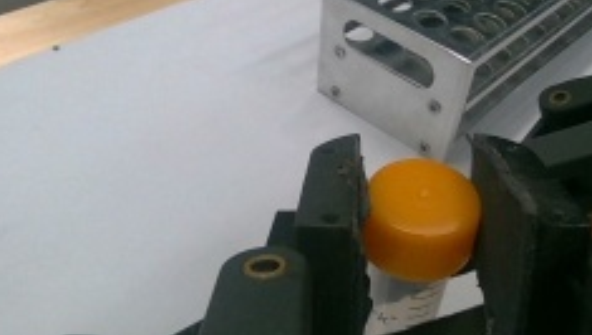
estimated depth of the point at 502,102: 0.359 metres
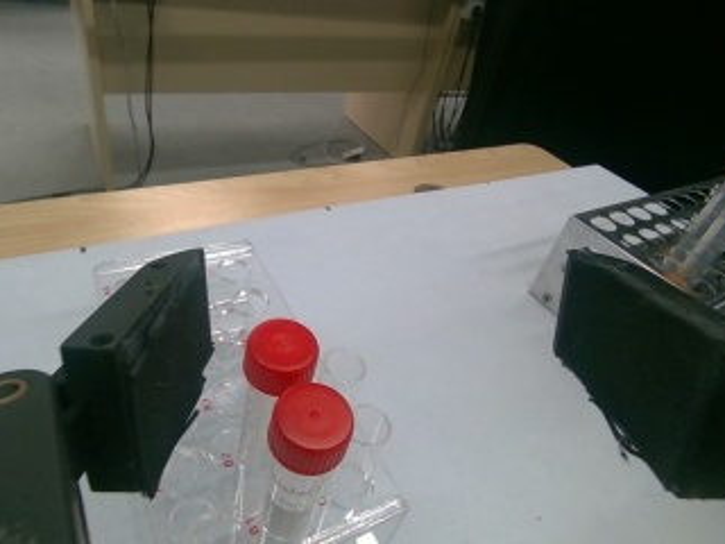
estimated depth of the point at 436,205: 0.480 metres
